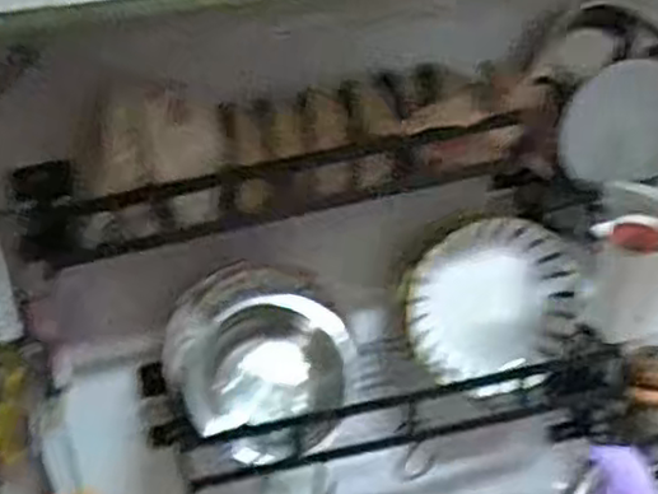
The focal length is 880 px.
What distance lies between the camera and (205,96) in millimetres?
730

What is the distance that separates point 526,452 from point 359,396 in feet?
0.962

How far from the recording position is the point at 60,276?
32.53 inches

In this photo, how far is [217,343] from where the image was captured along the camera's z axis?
819mm

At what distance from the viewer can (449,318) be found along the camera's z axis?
0.879m

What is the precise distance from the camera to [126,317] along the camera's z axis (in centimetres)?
88.3

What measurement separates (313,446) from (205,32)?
0.376 m

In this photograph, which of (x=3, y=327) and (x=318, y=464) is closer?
(x=3, y=327)

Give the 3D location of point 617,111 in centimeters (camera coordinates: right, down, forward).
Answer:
(29.7, -13.9, 92.7)

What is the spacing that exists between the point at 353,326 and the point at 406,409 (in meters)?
0.094

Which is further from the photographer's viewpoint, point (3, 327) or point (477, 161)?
point (477, 161)

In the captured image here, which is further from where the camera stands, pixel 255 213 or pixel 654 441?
pixel 654 441

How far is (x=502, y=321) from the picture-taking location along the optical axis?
0.895 m

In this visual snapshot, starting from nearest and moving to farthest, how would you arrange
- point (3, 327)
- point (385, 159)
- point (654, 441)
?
point (3, 327), point (385, 159), point (654, 441)

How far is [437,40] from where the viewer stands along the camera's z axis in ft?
2.840

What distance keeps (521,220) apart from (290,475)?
1.118 feet

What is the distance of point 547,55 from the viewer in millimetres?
909

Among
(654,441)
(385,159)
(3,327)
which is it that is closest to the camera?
(3,327)

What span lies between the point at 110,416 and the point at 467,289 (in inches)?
15.04

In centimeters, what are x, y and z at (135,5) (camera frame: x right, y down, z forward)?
(-15.6, -19.5, 70.4)

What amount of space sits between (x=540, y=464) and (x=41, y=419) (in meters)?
0.566

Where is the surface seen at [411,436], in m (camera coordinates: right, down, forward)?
(0.076, 0.174, 0.813)

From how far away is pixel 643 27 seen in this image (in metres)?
0.932
